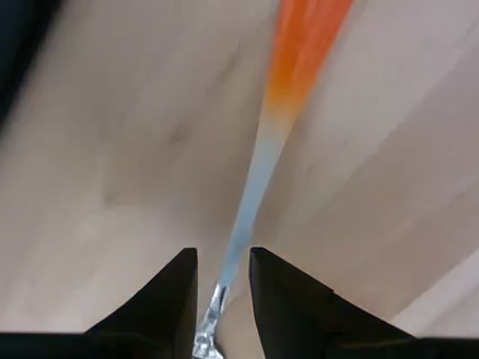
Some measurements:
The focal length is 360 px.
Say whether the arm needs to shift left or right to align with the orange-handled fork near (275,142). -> right
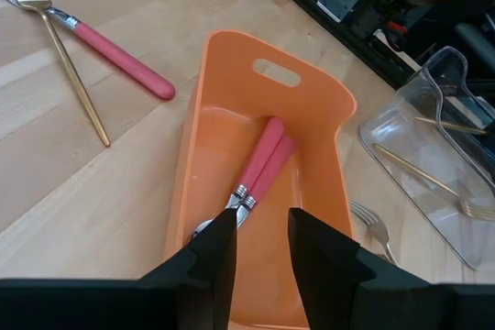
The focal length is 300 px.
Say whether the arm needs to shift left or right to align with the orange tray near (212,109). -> left
